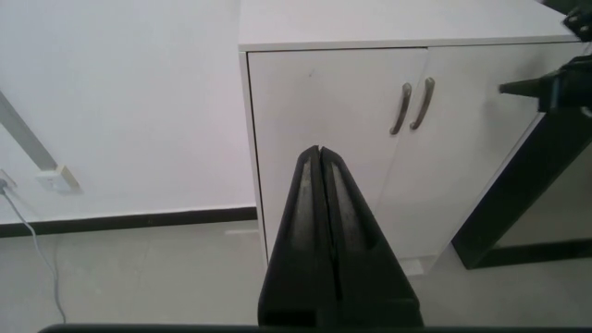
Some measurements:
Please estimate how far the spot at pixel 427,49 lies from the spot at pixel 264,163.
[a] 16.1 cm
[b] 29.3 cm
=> [b]
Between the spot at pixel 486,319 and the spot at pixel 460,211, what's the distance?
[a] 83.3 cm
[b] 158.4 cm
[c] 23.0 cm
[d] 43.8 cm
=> [d]
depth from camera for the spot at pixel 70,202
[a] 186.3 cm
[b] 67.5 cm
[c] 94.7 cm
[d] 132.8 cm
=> [c]
